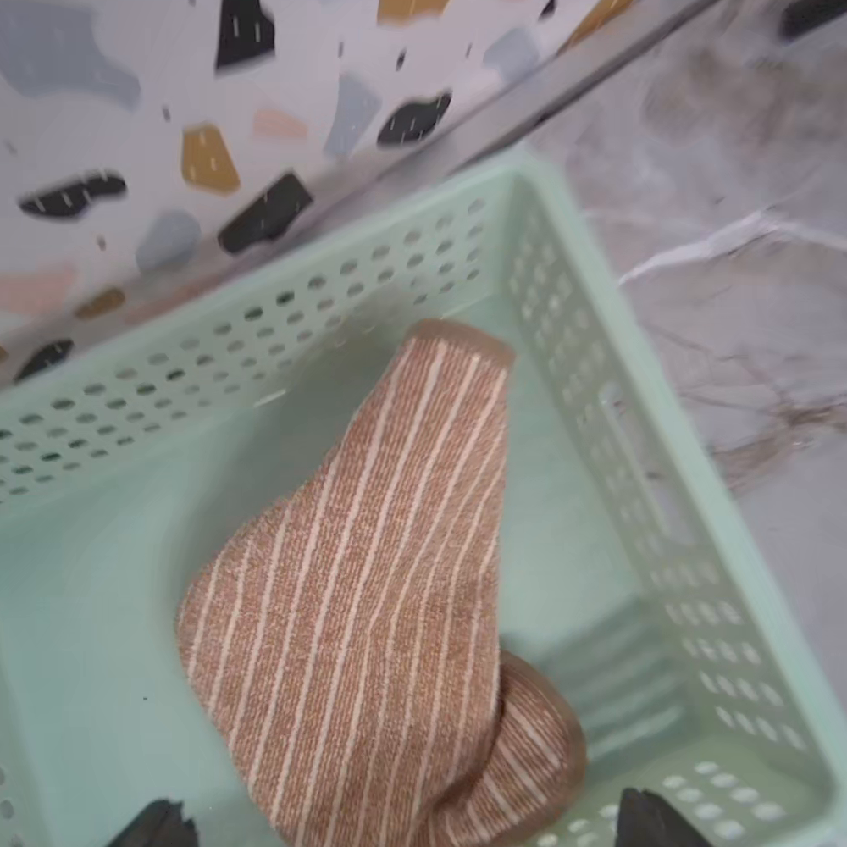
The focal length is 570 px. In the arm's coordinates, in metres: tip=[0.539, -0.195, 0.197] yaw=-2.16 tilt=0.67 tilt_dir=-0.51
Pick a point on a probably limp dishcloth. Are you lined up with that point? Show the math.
Probably limp dishcloth: pixel (407, 748)
Spot straight below the gripper: (433, 691)
Error right in the image ≈ -0.012 m
Error up in the image ≈ -0.022 m
Image right, in the arm's axes = (cos(yaw), sin(yaw)) = (cos(-2.16), sin(-2.16)) = (-0.556, -0.831)
Image up, in the arm's axes = (-sin(yaw), cos(yaw)) = (0.831, -0.556)
Move = error right × image right + error up × image up = -0.012 × (-0.556, -0.831) + (-0.022) × (0.831, -0.556) = (-0.012, 0.022) m
New position = tip + move = (0.539, -0.195) + (-0.012, 0.022) = (0.527, -0.173) m
Distance to move = √((-0.012)² + 0.022²) = 0.025 m
Lined up (within 0.02 m)? 0.025 ≥ 0.02, so no
